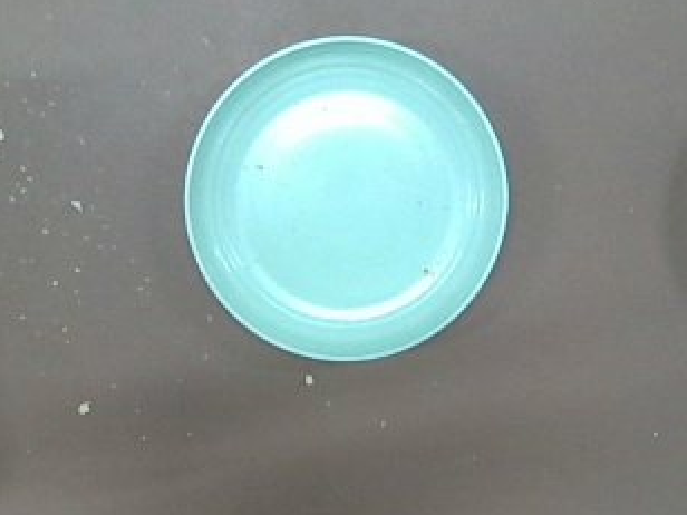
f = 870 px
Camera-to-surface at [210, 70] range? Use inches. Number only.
21.4
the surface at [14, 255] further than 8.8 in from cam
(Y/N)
Y.
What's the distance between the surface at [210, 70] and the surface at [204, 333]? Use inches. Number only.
6.6
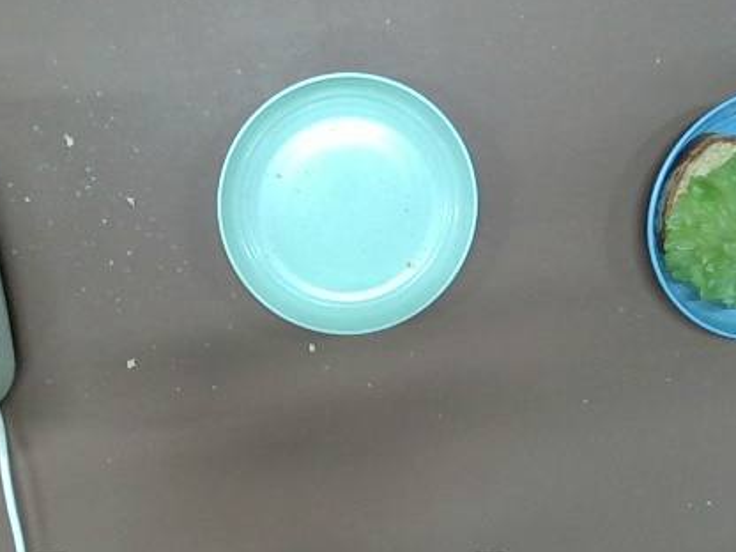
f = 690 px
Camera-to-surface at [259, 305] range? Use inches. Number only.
21.8
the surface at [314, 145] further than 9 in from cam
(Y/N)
Y.
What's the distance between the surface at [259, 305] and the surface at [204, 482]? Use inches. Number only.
6.4
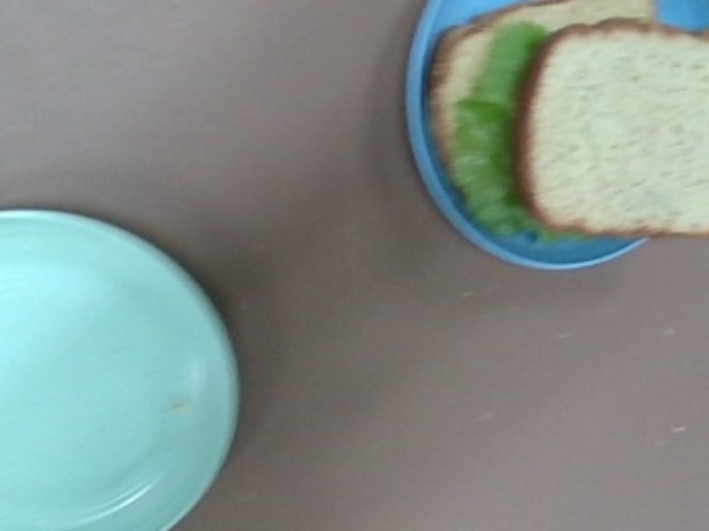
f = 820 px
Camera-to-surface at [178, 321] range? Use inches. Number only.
17.2
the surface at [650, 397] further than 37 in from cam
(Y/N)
N.
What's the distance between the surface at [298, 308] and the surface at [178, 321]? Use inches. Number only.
2.7
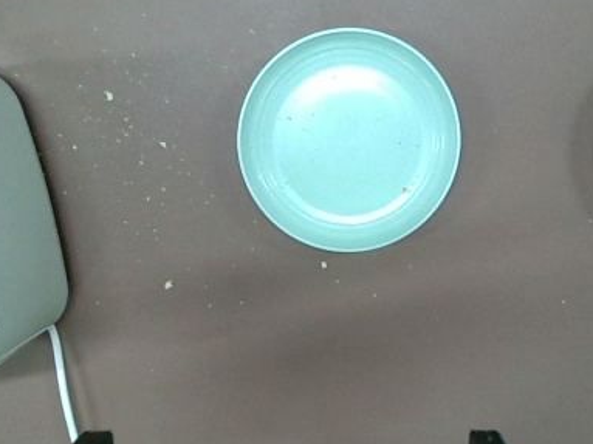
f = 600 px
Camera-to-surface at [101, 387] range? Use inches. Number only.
23.9
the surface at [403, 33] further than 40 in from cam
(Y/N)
N.
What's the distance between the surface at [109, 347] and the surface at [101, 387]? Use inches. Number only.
1.7
